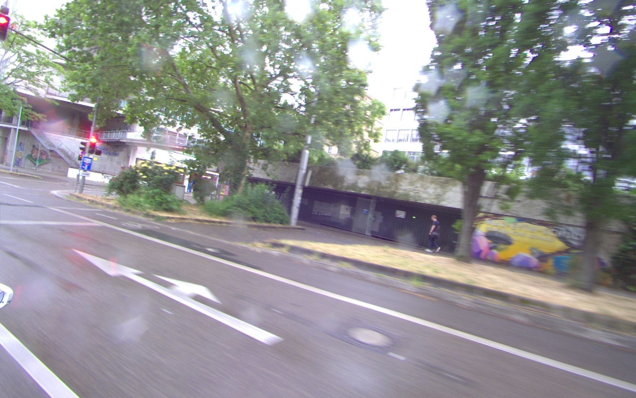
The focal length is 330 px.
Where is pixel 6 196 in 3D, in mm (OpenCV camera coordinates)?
(-12730, -458, 13281)

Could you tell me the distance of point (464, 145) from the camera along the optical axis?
8.60 m

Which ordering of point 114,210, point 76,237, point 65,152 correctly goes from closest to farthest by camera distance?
1. point 76,237
2. point 114,210
3. point 65,152

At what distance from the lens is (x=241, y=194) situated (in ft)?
62.8

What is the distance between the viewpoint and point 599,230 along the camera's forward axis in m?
8.27

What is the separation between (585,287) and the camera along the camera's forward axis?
327 inches

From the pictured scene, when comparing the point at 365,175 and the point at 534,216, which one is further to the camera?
the point at 365,175

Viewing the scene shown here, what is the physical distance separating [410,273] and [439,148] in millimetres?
7086

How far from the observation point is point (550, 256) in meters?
14.4

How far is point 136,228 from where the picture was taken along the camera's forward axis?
9850mm

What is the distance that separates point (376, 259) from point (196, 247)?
183 inches

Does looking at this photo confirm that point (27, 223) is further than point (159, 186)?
No

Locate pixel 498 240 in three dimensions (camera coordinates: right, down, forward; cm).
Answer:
(862, 153, 1578)

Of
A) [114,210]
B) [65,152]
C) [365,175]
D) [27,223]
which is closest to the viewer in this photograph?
[27,223]

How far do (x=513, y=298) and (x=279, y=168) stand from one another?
2159cm

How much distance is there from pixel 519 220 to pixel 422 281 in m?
10.8

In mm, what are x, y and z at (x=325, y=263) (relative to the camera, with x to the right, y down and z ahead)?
(152, 1299, 7931)

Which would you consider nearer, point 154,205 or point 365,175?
point 154,205

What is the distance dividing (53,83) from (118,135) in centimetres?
1116

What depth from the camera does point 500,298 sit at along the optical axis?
653cm

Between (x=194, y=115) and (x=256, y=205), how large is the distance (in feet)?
42.1

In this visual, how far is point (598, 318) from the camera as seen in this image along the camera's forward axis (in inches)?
227

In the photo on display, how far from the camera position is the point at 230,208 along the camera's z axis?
51.9 ft
